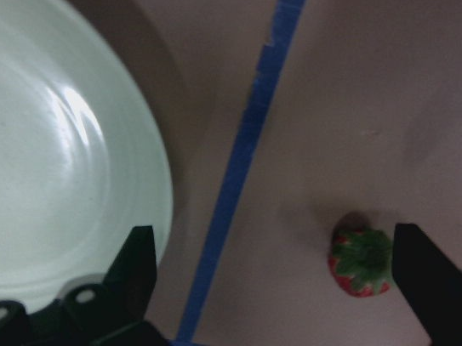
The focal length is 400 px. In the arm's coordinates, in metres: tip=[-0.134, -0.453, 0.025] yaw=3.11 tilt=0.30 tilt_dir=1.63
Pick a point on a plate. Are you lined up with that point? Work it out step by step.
Plate: pixel (65, 161)
Spot straight below the gripper: (268, 194)
Gap right in the picture ≈ -0.083 m
Gap up in the picture ≈ 0.027 m
Picture right, in the arm's axes = (cos(yaw), sin(yaw)) = (cos(3.11), sin(3.11)) = (-1.000, 0.032)
Picture up, in the arm's axes = (-sin(yaw), cos(yaw)) = (-0.032, -1.000)
Move = gap right × picture right + gap up × picture up = -0.083 × (-1.000, 0.032) + 0.027 × (-0.032, -1.000) = (0.082, -0.030) m
Goal = tip + move = (-0.134, -0.453) + (0.082, -0.030) = (-0.052, -0.483) m
Distance to move = √(0.082² + (-0.030)²) = 0.087 m
Lined up (within 0.02 m)? 0.087 ≥ 0.02, so no
